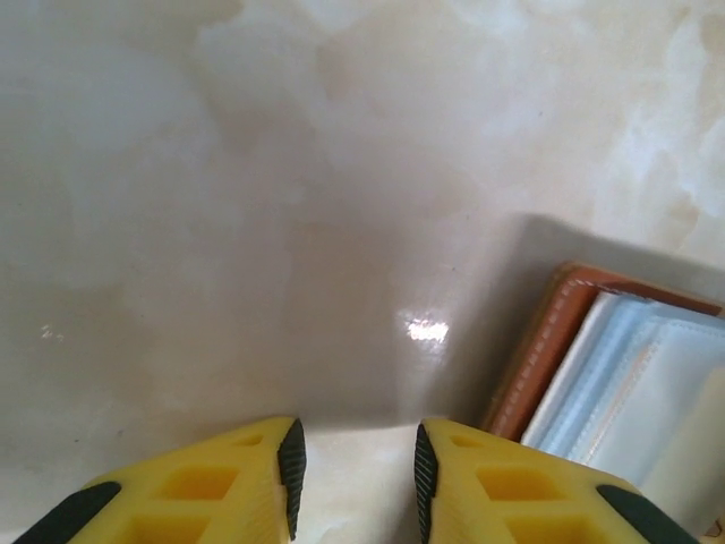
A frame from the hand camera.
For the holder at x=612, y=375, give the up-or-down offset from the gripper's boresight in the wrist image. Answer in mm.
Up 10 millimeters
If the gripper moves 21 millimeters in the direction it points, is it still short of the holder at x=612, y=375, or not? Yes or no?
No
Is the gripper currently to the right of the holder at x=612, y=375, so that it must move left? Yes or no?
No
